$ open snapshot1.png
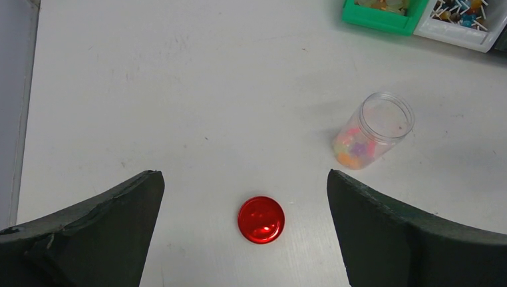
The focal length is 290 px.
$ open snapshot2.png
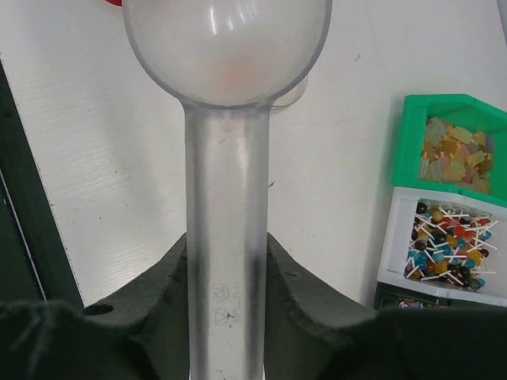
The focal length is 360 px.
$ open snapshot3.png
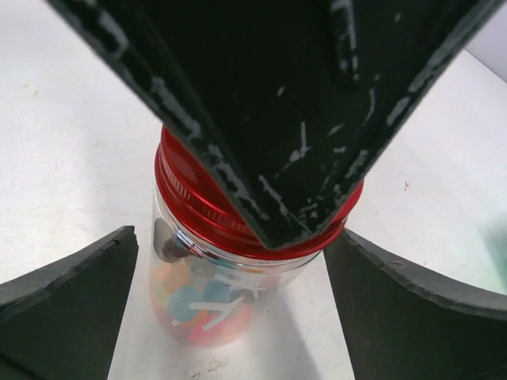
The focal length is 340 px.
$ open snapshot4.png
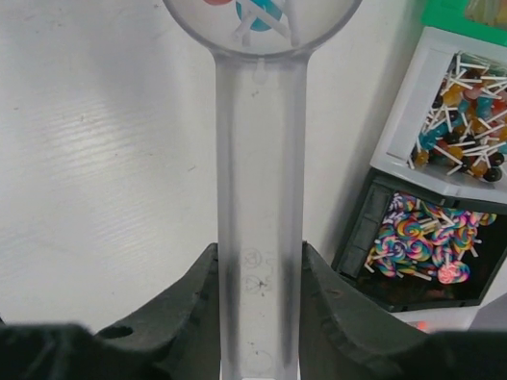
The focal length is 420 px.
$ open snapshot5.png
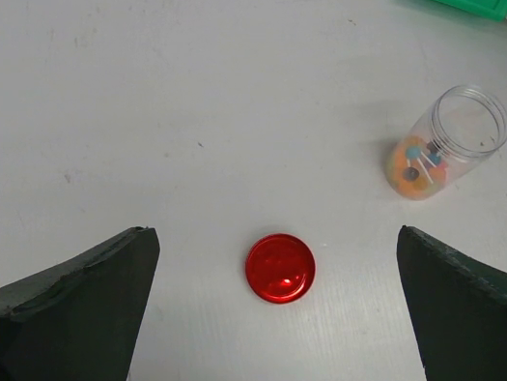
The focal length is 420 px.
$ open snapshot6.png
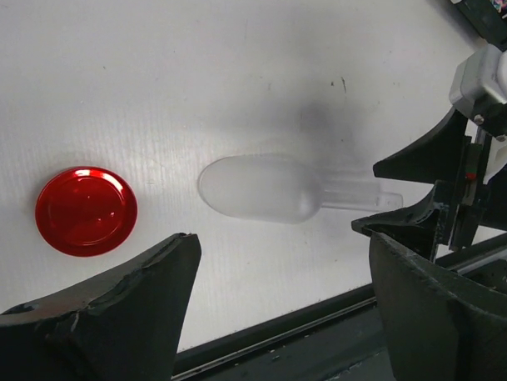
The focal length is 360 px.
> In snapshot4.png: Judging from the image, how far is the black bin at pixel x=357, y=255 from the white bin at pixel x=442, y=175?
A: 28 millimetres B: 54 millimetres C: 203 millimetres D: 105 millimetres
D: 105 millimetres
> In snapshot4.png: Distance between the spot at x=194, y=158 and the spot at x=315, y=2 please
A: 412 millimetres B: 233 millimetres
B: 233 millimetres
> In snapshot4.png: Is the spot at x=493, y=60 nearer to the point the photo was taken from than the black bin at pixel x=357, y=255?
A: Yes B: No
A: Yes
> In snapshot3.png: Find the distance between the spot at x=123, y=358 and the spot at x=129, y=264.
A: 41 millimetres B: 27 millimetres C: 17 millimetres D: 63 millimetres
D: 63 millimetres
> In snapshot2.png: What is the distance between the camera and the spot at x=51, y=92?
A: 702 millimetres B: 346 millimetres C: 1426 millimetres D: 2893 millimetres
B: 346 millimetres
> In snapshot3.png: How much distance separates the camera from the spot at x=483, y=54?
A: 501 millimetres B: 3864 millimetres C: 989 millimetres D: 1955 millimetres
A: 501 millimetres
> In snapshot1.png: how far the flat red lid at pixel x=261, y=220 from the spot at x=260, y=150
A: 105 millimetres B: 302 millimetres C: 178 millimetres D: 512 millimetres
A: 105 millimetres
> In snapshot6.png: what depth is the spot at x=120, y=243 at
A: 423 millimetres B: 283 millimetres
B: 283 millimetres
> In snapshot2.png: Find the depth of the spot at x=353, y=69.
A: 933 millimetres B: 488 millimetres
B: 488 millimetres
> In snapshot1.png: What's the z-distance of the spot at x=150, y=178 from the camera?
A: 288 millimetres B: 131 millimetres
B: 131 millimetres
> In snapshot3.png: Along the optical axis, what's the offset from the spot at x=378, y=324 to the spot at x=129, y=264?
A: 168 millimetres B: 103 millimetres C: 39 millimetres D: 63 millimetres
C: 39 millimetres
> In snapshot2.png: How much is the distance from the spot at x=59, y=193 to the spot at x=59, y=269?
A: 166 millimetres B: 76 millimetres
B: 76 millimetres
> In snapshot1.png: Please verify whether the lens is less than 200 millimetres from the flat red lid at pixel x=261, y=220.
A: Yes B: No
B: No
